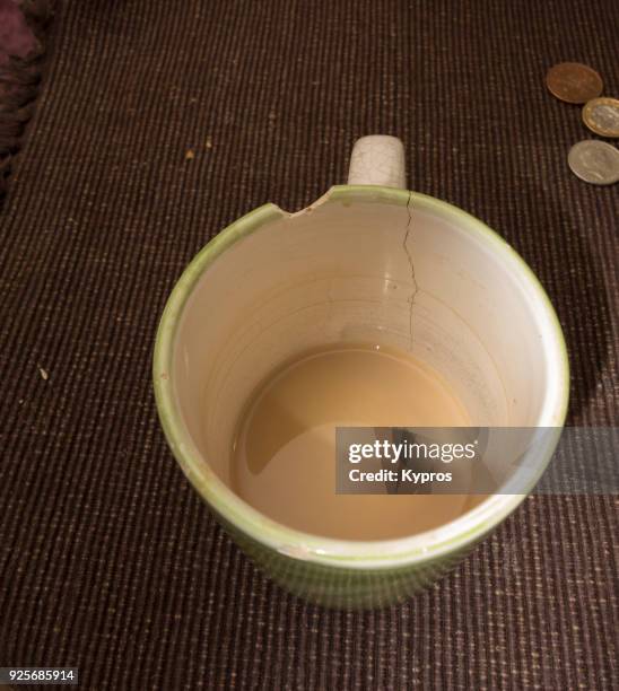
How wide is the broken mug handle @ x=377, y=162 from the gripper's point of view? -> 0.015m
What does the copper coin @ x=574, y=82 measure lengthwise? -> 0.022m
I'd like to know the width of the green rim of mug @ x=271, y=527. -> 0.084m
Is the milky tea in mug @ x=308, y=440 small enough across to fit a 0.1m opening? -> yes
Ranking the green rim of mug @ x=271, y=527 and the milky tea in mug @ x=308, y=440 by distance from the camera, which comes out farther? -> the milky tea in mug
